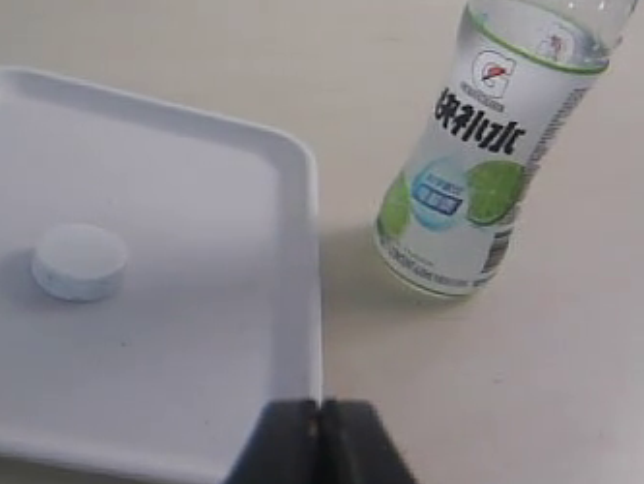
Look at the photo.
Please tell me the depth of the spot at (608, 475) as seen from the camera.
17 inches.
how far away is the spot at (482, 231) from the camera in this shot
18 inches.
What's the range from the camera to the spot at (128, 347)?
16 inches.
